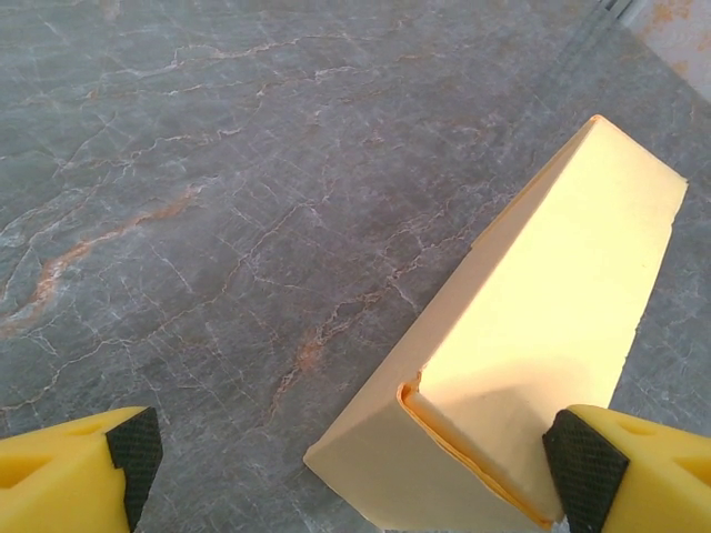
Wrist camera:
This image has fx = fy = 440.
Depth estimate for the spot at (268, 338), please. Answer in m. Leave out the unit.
0.196
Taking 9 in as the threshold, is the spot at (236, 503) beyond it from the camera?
No
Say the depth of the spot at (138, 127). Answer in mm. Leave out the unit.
237
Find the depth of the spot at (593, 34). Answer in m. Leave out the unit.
0.506
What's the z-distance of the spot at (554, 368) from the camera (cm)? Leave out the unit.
10.7
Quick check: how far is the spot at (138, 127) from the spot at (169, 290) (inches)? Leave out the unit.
4.1
